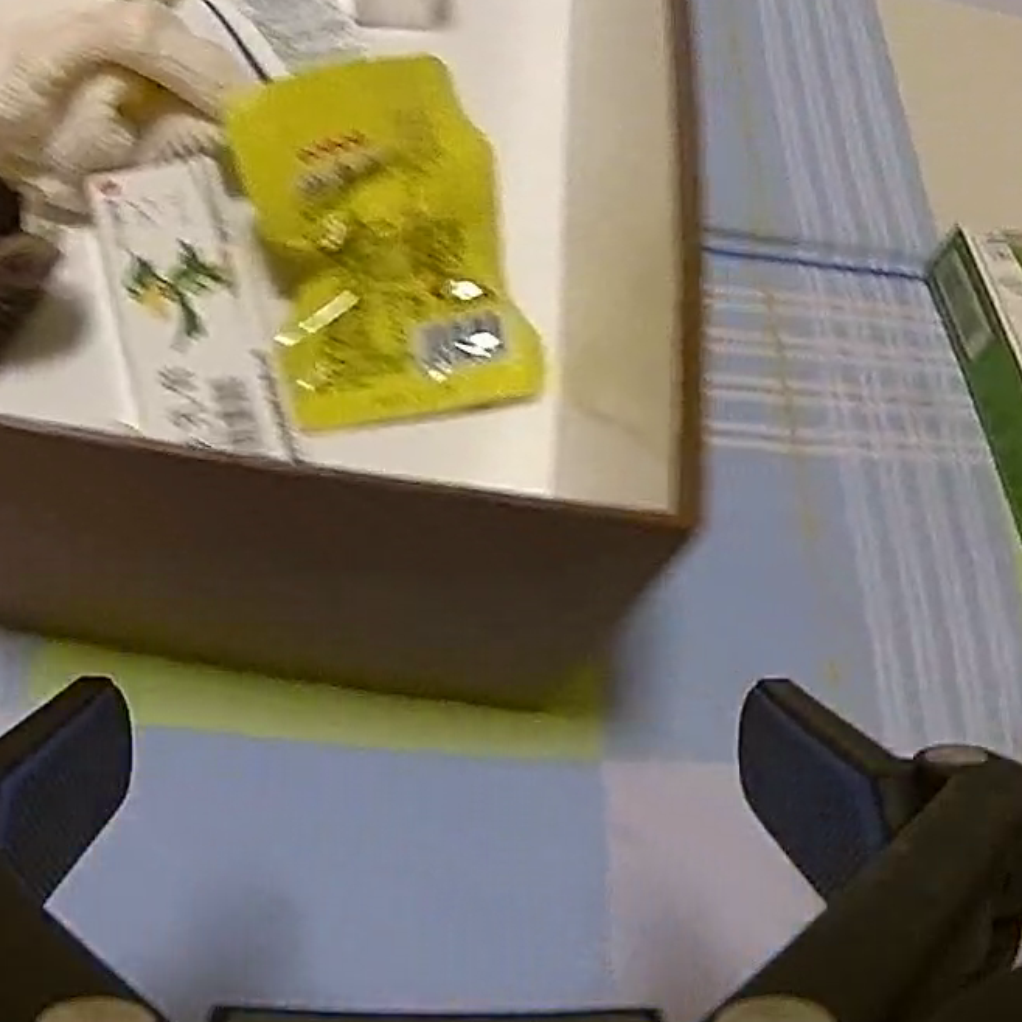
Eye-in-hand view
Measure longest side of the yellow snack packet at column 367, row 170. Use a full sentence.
In real life, the yellow snack packet at column 367, row 170 is about 10.3 cm long.
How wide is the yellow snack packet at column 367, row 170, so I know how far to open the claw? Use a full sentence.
To grasp the yellow snack packet at column 367, row 170, the gripper must open about 6.8 cm.
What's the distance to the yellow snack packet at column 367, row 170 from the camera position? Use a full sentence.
From the viewpoint of this photo, the yellow snack packet at column 367, row 170 is 32.3 cm away.
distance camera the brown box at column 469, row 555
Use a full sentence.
From the lens, the brown box at column 469, row 555 is about 21.0 cm away.
